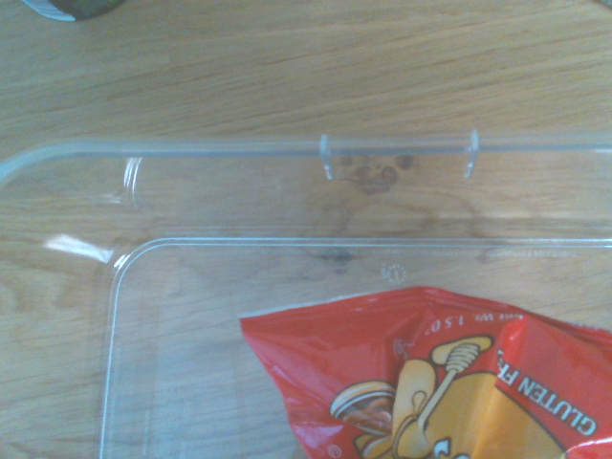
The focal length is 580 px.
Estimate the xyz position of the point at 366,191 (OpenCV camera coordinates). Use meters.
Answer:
(0.024, -0.013, 0.232)

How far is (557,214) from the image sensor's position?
0.729ft

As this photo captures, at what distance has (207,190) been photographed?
0.24 meters

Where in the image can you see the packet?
[430, 382]

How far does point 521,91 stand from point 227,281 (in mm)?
140

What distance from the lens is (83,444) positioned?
0.756ft

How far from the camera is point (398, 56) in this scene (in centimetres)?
24.0

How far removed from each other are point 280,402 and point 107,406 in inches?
2.74

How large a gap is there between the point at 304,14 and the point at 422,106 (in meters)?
0.07

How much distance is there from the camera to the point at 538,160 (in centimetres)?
22.6

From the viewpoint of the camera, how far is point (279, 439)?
0.22 metres

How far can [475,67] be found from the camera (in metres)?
0.24

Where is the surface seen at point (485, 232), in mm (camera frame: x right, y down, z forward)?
(69, 3, 224)

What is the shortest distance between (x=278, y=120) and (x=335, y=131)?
2.4 cm

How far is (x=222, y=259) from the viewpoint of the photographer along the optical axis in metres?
0.23
